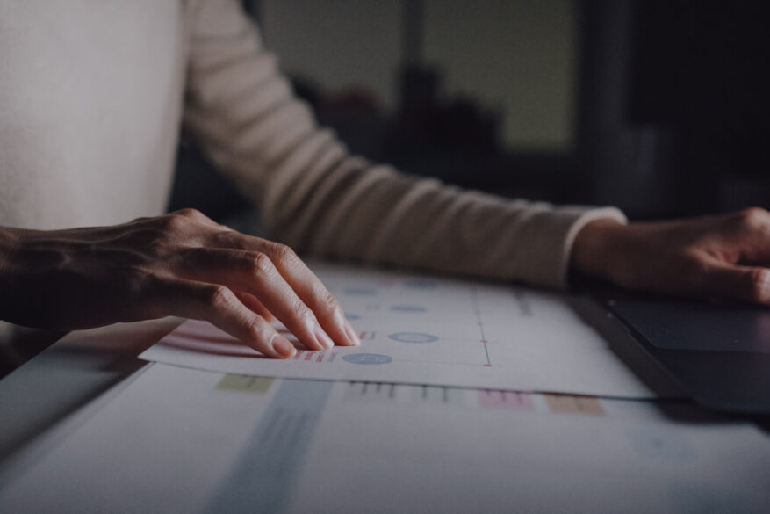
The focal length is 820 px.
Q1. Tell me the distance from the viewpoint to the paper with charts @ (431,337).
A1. 39.5 cm.

